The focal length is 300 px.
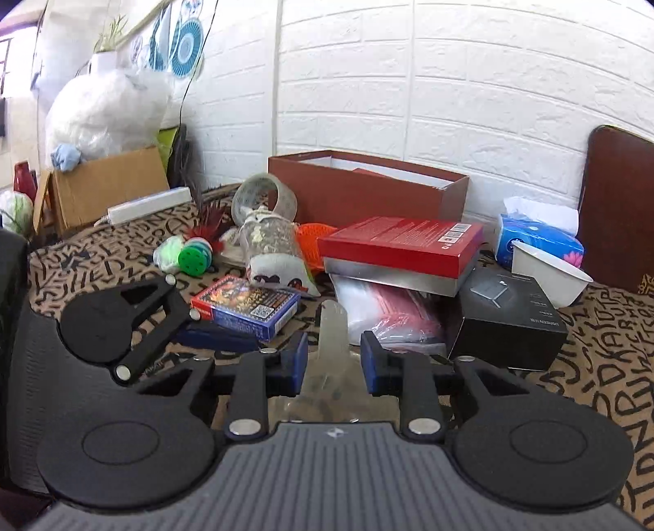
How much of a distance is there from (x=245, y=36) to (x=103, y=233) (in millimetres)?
586

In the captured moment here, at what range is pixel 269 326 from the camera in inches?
9.33

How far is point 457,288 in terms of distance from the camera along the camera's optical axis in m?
0.225

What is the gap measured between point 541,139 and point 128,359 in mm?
543

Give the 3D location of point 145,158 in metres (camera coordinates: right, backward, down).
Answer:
(-0.509, -0.676, -0.287)

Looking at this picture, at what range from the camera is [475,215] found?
18.82 inches

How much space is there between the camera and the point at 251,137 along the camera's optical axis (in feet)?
2.315

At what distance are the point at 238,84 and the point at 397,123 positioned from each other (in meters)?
0.455

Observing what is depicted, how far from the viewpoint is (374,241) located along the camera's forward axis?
25.7 cm

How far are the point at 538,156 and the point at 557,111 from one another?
0.084 metres

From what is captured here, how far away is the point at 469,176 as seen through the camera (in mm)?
454

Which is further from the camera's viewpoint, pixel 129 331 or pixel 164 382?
pixel 129 331

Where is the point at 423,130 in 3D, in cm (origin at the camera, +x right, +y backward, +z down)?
(15.2, -47.8, -23.2)

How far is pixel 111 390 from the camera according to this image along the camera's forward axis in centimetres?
10.1

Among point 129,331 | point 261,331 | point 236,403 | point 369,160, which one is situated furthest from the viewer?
point 369,160

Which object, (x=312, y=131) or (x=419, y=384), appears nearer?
(x=419, y=384)

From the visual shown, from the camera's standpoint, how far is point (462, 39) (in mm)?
369

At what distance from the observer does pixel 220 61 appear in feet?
2.229

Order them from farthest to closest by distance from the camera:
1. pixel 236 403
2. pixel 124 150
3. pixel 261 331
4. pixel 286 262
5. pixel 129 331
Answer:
pixel 124 150 > pixel 286 262 > pixel 261 331 > pixel 129 331 > pixel 236 403

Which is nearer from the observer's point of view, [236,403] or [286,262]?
[236,403]

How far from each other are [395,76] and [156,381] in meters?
0.562

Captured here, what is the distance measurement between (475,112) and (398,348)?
0.402 meters

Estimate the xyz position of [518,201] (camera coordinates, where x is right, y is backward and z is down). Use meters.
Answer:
(0.273, -0.390, -0.095)
